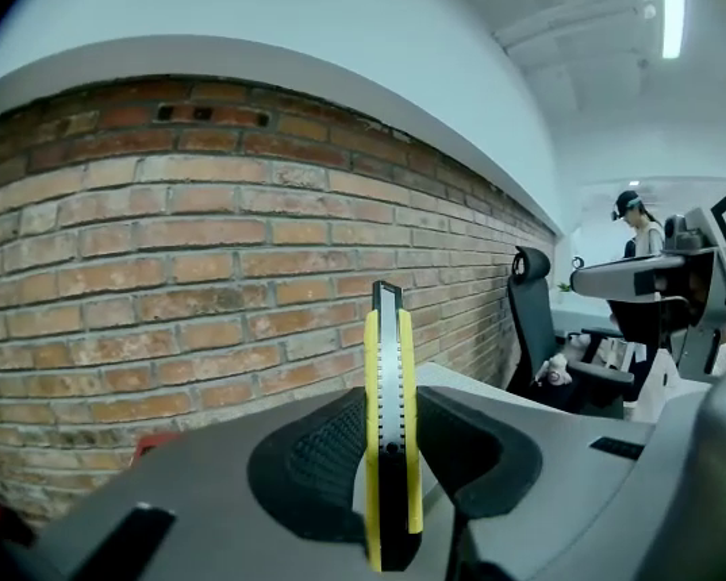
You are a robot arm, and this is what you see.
If I'm looking through this camera, how far away is the spot at (303, 141)?
a: 66 centimetres
b: 36 centimetres
b
Can you measure the spot at (303, 141) to the knife at pixel (390, 338)?
a: 24 centimetres
b: 83 centimetres
c: 44 centimetres
d: 155 centimetres
c
Estimate depth: the knife at pixel (390, 338).
a: 2 centimetres
b: 23 centimetres
c: 5 centimetres
d: 11 centimetres
d
Has the spot at (349, 174) got more than 20 centimetres of space between it and the camera?
a: Yes
b: No
a
Please tell me the depth of the spot at (288, 173) as seen from the camera.
a: 22 centimetres
b: 60 centimetres
c: 36 centimetres
c
